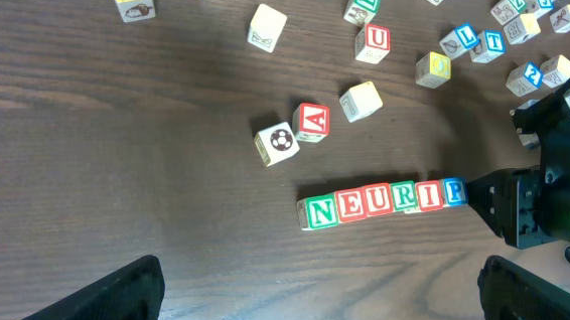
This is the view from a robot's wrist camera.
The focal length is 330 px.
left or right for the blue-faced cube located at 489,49 Right
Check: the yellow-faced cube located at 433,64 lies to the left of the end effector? No
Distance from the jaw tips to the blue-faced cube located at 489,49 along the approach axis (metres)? 0.374 m
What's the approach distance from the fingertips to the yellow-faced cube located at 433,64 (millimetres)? 325 mm
